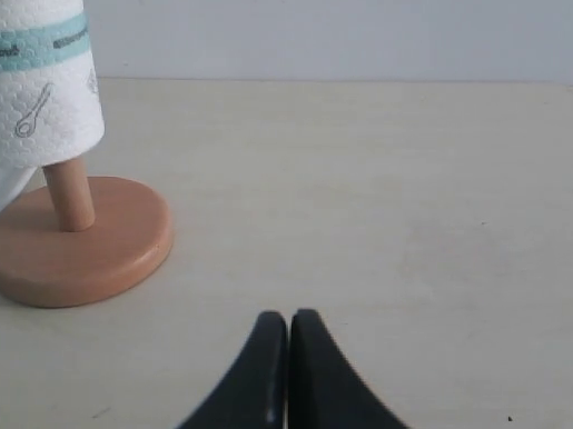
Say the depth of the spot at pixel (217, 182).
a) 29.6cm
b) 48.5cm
b
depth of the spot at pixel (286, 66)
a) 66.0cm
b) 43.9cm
a
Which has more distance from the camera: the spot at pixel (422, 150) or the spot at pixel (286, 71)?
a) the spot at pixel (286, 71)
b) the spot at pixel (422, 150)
a
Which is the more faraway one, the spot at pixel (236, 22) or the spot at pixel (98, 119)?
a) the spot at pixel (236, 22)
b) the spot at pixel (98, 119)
a
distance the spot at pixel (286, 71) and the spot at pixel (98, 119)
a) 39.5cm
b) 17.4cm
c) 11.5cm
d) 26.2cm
a
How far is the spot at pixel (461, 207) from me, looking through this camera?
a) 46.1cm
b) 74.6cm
a
